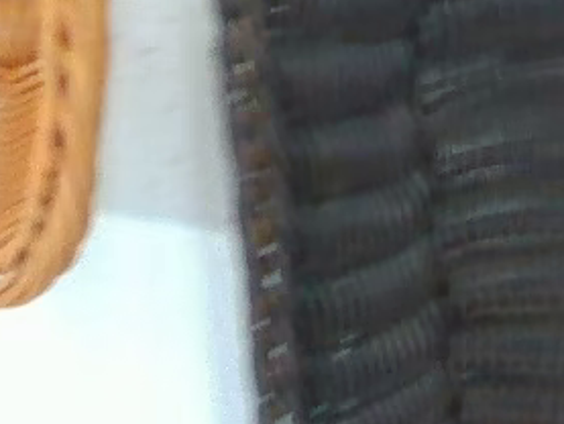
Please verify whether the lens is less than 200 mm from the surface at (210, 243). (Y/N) N
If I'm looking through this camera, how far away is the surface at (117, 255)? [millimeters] 468 mm
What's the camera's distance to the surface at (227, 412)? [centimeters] 45.7 cm
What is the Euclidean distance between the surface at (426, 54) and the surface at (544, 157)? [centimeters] 4.9 cm
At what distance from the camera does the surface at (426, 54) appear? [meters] 0.386 m
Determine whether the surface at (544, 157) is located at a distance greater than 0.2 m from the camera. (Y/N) Y
